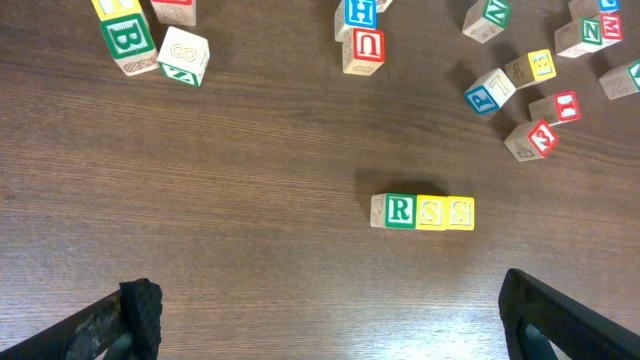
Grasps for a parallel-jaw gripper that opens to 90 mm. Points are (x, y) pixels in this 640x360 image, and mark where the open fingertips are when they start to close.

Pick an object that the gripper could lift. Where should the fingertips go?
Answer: [[502, 116], [545, 166]]

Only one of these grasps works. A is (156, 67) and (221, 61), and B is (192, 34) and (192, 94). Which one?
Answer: B

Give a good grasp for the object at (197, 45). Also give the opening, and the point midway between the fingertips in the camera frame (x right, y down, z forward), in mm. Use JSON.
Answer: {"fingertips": [[169, 90], [197, 34]], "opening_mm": 55, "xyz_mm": [-115, -100, 271]}

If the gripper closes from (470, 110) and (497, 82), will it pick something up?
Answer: Yes

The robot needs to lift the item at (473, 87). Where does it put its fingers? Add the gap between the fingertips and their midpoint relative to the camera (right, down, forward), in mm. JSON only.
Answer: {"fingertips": [[459, 72], [501, 119]], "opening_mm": 70, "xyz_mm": [170, -90, 344]}

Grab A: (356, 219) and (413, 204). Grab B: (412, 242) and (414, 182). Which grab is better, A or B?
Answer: B

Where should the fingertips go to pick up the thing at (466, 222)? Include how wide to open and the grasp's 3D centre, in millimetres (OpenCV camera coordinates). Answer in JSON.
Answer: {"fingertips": [[416, 239], [417, 185]], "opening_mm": 52, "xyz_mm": [93, 30, 312]}

